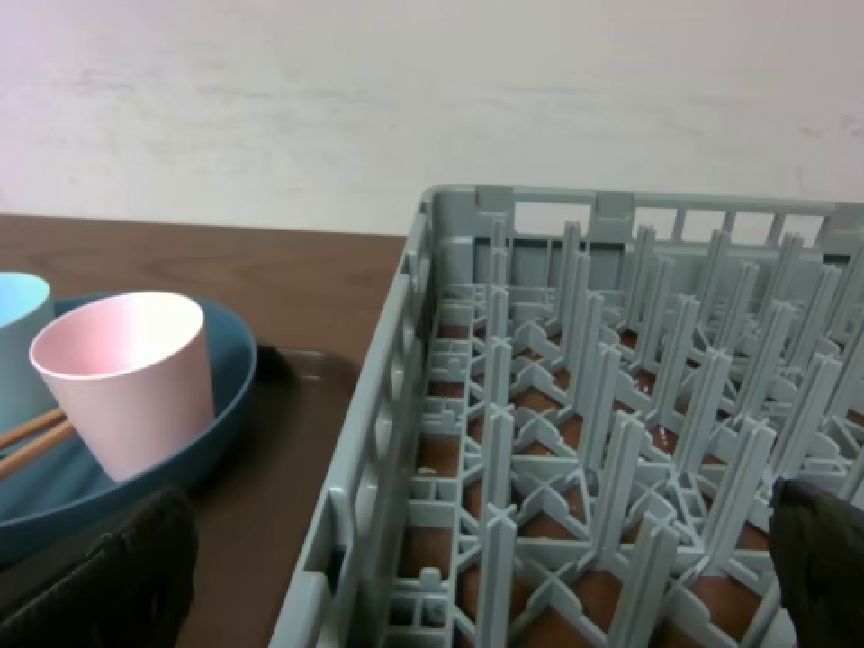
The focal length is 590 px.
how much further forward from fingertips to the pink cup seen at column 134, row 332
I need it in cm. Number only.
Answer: 20.6
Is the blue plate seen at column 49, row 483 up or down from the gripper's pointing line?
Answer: down
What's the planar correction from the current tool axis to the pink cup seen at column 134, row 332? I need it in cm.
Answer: 18.1 to the left, 6.2 down
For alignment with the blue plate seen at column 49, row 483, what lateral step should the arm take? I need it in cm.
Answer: 22.4 to the left
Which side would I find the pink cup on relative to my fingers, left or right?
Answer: left
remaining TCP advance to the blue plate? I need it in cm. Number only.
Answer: 17.0
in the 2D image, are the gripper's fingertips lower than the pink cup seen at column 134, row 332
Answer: yes
